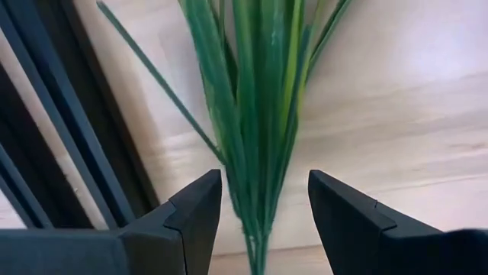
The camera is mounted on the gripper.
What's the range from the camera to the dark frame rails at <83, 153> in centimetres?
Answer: 12.3
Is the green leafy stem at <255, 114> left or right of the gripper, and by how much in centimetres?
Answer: left by 0.6
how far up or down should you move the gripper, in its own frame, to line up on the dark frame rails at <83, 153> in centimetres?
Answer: up by 0.7
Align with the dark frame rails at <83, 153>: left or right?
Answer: left
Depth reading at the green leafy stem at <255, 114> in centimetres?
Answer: 10.3
